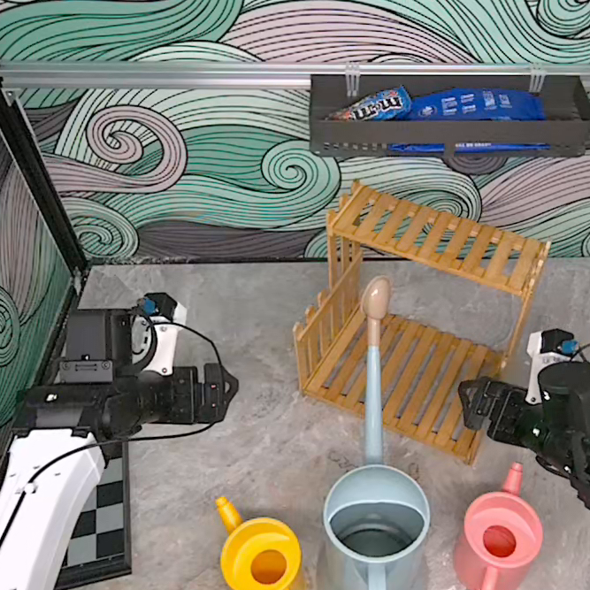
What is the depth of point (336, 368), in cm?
105.4
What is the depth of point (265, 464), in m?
0.97
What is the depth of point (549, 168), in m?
1.13
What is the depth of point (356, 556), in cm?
67.2
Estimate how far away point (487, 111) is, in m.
0.93
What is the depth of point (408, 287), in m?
1.21
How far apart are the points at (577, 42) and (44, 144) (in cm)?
86.8
